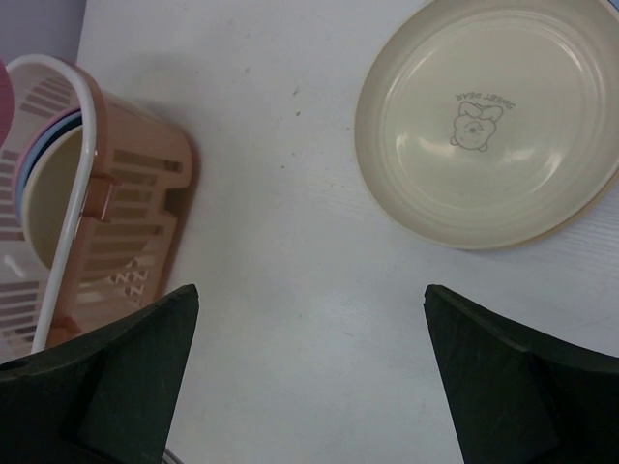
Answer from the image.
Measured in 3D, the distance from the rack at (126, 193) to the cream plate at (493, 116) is 38 centimeters.
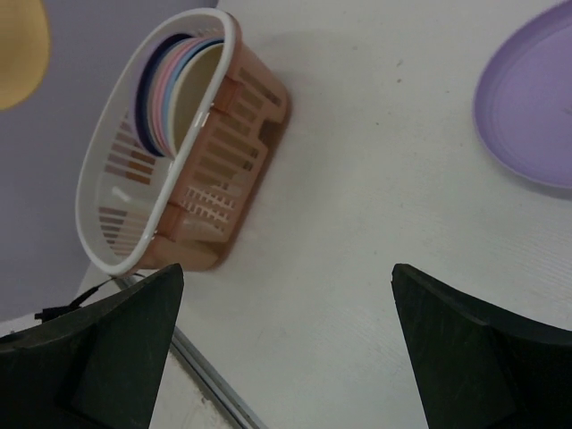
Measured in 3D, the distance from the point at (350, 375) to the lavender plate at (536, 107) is 34 centimeters.
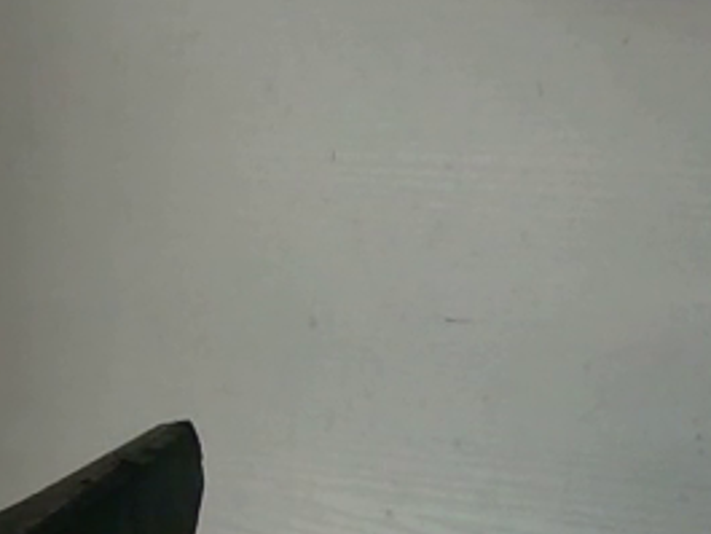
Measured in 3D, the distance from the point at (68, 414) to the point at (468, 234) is 21 centimeters.
